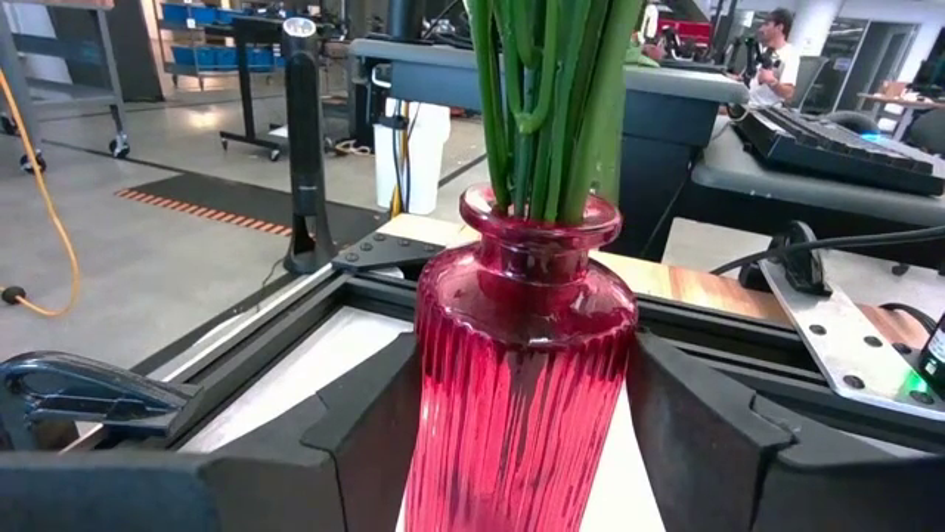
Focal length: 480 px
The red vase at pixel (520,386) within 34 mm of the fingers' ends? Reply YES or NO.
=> YES
